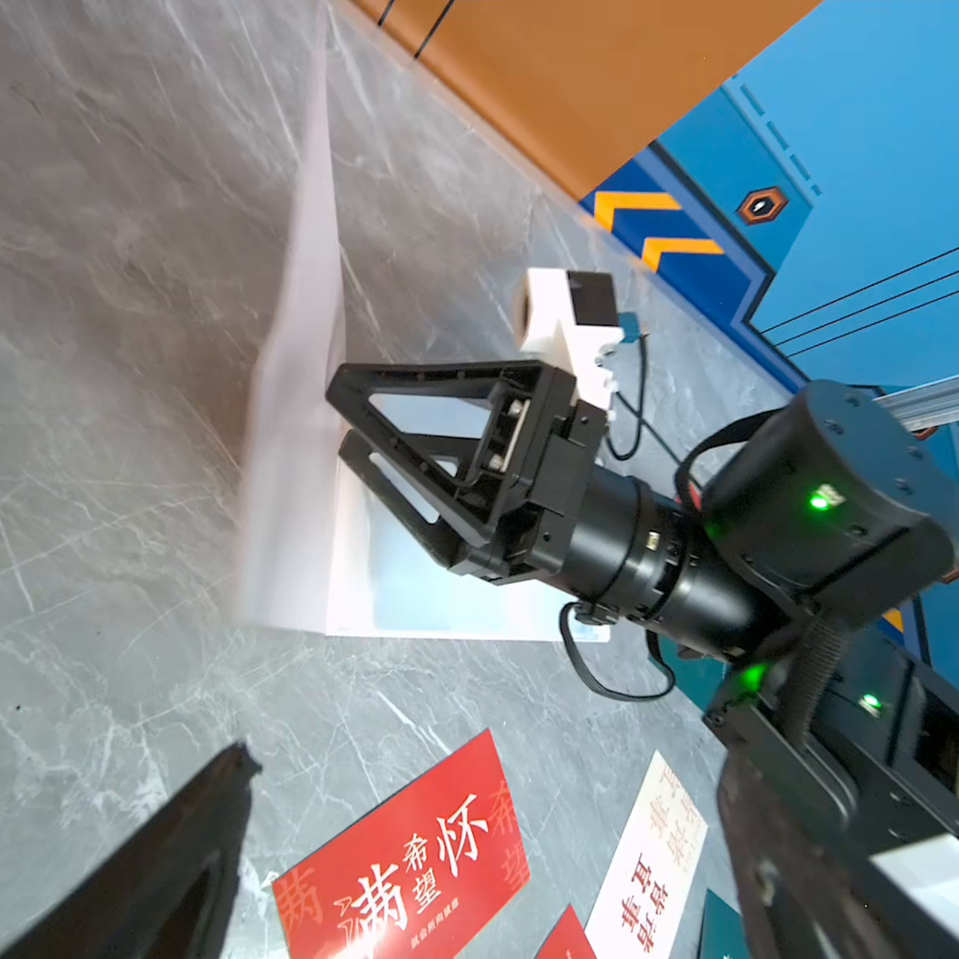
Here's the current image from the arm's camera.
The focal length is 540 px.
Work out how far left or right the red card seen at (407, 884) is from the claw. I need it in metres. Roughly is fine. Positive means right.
-0.04
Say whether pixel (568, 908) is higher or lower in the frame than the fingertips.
lower
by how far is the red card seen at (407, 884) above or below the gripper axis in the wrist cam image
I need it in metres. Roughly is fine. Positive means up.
-0.23
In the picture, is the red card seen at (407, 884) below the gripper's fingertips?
yes
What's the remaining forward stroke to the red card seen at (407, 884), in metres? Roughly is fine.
0.10
